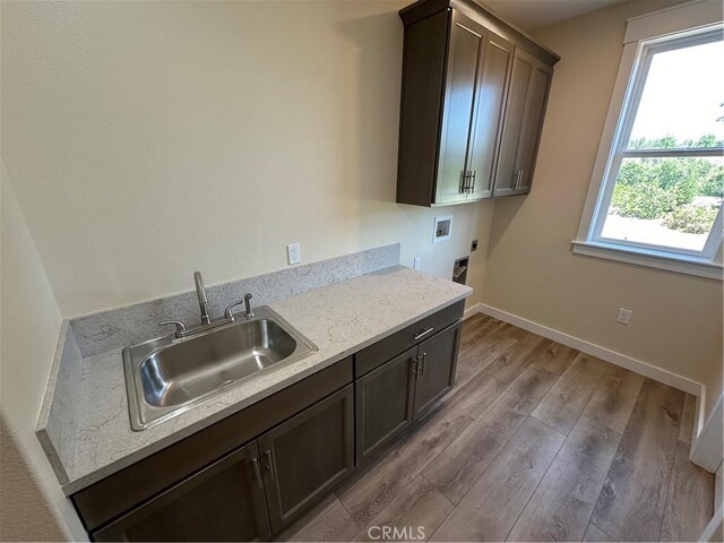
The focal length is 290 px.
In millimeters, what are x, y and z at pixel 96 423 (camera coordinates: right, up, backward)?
(-739, -424, -805)

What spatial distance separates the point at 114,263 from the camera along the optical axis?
1.08 m

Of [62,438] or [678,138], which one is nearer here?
[62,438]

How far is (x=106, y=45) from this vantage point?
93 cm

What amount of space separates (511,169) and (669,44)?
1093 millimetres

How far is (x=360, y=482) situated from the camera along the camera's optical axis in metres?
1.47

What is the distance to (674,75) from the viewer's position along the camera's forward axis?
6.00ft

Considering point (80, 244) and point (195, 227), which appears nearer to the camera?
point (80, 244)

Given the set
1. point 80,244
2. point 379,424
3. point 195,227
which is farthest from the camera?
point 379,424

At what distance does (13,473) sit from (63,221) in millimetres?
773

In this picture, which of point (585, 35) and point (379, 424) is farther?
point (585, 35)

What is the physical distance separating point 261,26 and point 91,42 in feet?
1.96

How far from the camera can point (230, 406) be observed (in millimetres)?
857

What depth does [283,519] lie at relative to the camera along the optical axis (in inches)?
45.6

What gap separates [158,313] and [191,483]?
0.66m

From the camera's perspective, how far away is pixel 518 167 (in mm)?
2195

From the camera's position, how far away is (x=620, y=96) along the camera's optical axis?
195 centimetres

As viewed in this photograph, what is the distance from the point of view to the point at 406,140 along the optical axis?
1.73 meters

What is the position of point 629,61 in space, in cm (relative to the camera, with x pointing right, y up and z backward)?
(174, 137, -188)

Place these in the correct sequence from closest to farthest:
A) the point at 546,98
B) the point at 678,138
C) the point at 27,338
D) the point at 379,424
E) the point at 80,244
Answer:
1. the point at 27,338
2. the point at 80,244
3. the point at 379,424
4. the point at 678,138
5. the point at 546,98

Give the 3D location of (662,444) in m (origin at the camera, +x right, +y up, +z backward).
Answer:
(1.73, -0.99, -1.66)

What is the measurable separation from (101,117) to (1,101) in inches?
8.3

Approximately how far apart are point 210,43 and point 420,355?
63.6 inches
